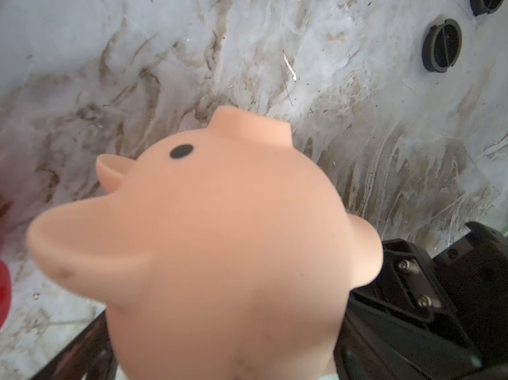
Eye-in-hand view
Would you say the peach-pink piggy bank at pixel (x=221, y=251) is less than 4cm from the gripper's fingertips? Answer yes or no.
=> No.
